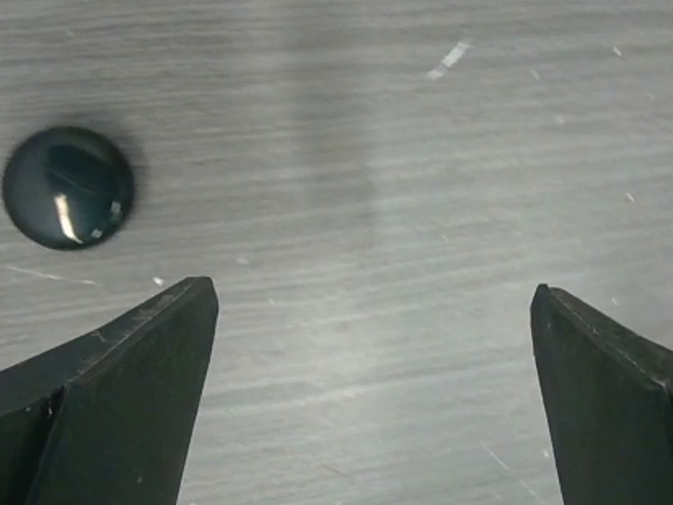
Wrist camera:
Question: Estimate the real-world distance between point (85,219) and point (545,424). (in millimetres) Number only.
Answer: 235

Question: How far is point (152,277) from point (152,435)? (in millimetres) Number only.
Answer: 175

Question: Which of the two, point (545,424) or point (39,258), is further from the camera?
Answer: point (545,424)

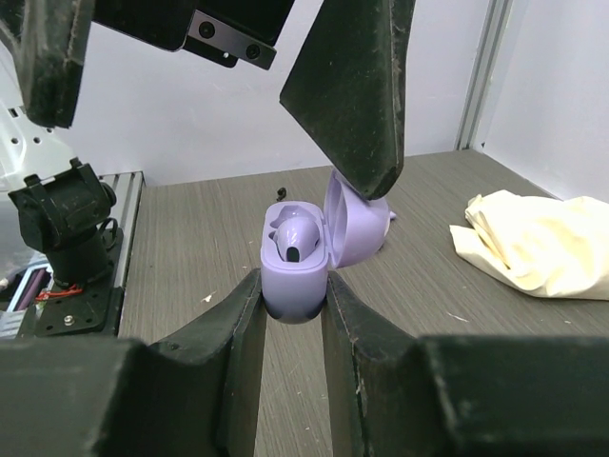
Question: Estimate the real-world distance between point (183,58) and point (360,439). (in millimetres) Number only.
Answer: 690

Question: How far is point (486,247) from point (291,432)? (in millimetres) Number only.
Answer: 356

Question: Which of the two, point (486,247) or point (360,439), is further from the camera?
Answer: point (486,247)

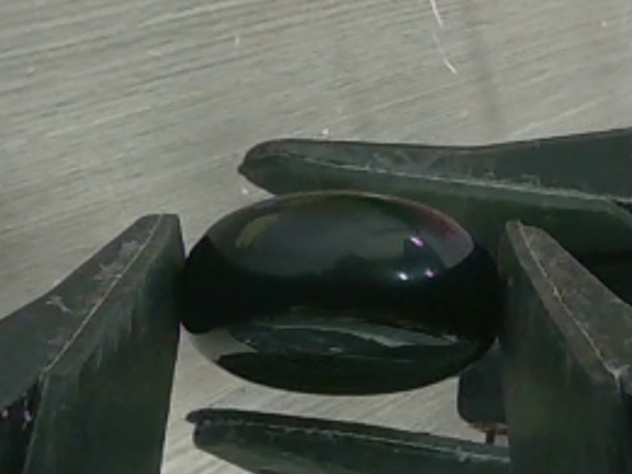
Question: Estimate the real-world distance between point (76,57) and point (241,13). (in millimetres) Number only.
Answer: 69

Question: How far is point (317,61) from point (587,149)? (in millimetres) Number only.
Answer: 205

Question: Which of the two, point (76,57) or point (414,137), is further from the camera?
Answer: point (414,137)

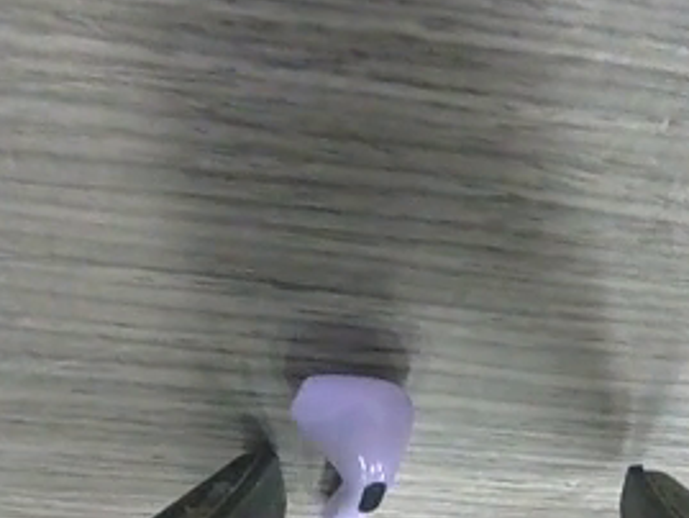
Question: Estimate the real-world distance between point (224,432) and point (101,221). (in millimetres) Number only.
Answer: 37

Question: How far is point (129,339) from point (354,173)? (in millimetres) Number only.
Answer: 38

